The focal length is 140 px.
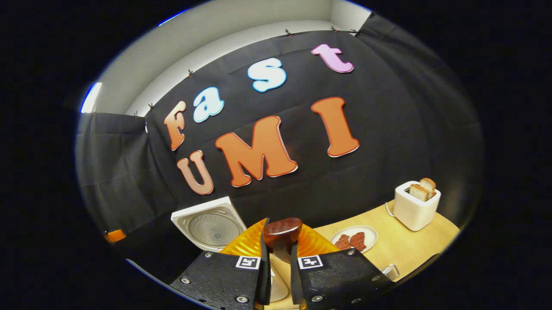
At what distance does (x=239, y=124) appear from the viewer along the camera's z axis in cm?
66.2

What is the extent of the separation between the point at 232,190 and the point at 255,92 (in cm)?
61.1

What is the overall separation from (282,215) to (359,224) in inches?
16.55

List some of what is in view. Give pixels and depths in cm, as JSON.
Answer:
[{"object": "wooden spoon", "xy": [282, 232], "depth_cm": 8.1}]

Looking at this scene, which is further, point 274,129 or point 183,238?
point 183,238

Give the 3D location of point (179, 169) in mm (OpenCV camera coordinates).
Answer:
(-737, 98, 841)

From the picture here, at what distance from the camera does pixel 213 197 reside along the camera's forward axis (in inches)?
31.22

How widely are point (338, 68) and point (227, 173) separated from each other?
89.1 cm

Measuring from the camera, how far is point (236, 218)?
1.296 ft

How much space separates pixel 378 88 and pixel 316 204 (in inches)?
31.16

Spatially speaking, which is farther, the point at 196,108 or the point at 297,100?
the point at 196,108

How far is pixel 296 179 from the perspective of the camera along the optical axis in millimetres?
656

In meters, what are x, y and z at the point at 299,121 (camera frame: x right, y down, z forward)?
(0.102, -0.195, 0.613)

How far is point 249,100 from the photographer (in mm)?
638

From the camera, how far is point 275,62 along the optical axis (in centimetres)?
58.0

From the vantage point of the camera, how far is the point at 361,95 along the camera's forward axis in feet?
1.75

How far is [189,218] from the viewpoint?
1.111 ft

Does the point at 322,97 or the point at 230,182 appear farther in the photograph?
the point at 230,182
